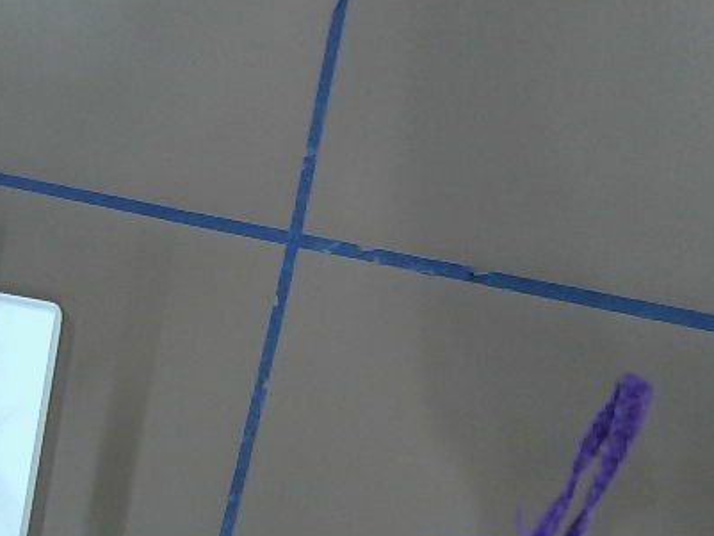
What is the depth value of point (146, 207)?
615 mm
What is the depth value of point (243, 488)?
563 mm
What is the depth value of point (483, 139)?
536 mm
